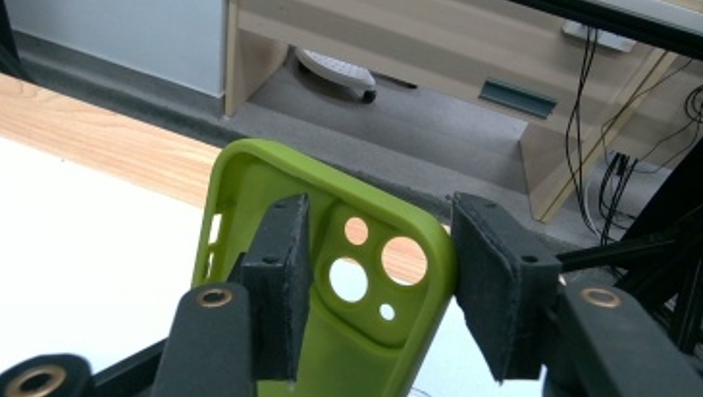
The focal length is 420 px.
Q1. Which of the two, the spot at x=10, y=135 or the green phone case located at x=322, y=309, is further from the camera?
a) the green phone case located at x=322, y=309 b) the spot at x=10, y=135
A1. b

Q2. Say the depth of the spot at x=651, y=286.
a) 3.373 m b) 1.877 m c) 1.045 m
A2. c

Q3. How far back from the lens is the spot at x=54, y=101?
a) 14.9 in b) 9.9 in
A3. a

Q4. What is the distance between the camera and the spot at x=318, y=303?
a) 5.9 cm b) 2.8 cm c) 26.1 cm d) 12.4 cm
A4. d

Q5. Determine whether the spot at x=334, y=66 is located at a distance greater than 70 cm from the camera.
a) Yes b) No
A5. a

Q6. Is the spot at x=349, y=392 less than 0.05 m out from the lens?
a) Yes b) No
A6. b

